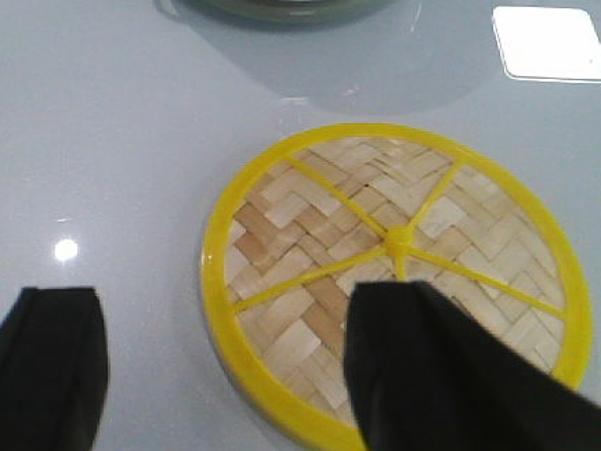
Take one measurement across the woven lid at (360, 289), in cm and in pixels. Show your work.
Actual span ≈ 22.2 cm
Opposite edges: (215, 345), (552, 216)
Apparent span = √((552 − 215)² + (345 − 216)²) = 361 px
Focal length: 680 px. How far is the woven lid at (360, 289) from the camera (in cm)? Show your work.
Depth = focal length × actual span / apparent span = 680 × 22.2 / 361 = 41.8 cm
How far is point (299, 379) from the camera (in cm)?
35.8
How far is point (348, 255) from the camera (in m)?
0.387
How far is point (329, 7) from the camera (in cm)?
51.4
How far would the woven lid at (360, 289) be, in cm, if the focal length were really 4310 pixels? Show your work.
Depth = focal length × actual span / apparent span = 4310 × 22.2 / 361 = 265.0 cm
